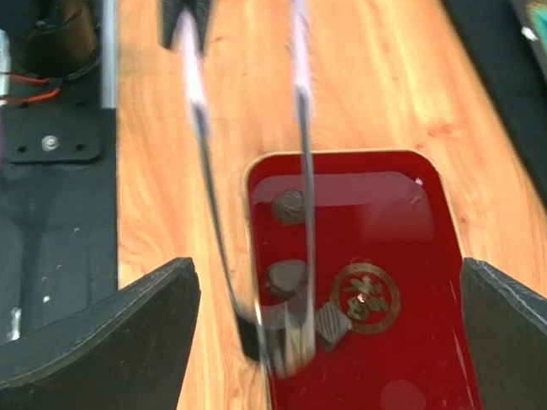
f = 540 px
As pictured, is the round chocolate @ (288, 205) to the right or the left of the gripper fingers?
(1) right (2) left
2
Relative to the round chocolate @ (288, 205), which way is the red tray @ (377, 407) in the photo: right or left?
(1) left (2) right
2
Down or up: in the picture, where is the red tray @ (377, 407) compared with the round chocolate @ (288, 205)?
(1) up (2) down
2
